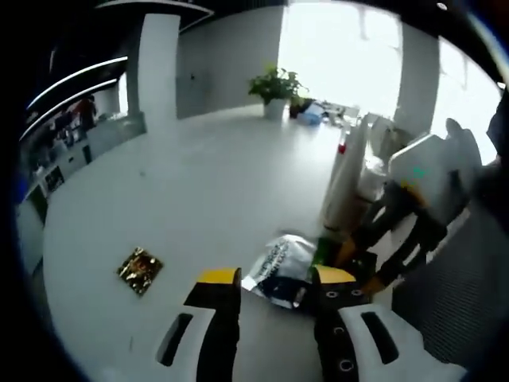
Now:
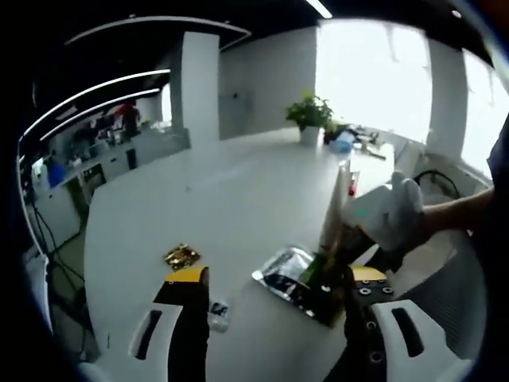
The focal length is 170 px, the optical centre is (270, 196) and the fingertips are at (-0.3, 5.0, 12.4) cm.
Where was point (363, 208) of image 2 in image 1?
[416, 165]
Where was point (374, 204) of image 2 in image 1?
[429, 159]
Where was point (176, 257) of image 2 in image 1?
[132, 270]
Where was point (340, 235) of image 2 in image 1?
[356, 211]
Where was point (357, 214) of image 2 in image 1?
[413, 173]
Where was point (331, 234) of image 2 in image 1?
[342, 211]
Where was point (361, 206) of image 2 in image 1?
[413, 163]
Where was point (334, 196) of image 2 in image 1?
[350, 161]
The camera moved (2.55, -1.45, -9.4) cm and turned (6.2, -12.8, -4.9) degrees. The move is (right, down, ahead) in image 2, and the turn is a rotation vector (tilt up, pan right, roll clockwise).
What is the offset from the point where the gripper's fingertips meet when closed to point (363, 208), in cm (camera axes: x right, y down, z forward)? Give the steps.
In image 1: (416, 165)
Lens distortion: too large to triangulate
Estimated depth ≈ 15.5 cm
Right of the camera ≈ 9.4 cm
Down from the camera ≈ 1.2 cm
From the fingertips = (right, down, depth) - fingertips = (9.4, 1.2, 15.5) - (-0.3, 5.0, 12.4) = (9.7, -3.8, 3.1) cm
Between the fingers? no
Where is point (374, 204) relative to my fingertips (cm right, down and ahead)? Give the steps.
In image 1: (429, 159)
Lens distortion: too large to triangulate
Estimated depth ≈ 14.4 cm
Right of the camera ≈ 10.1 cm
Down from the camera ≈ 0.9 cm
From the fingertips = (right, down, depth) - fingertips = (10.1, 0.9, 14.4) - (-0.3, 5.0, 12.4) = (10.4, -4.1, 2.0) cm
Between the fingers? no
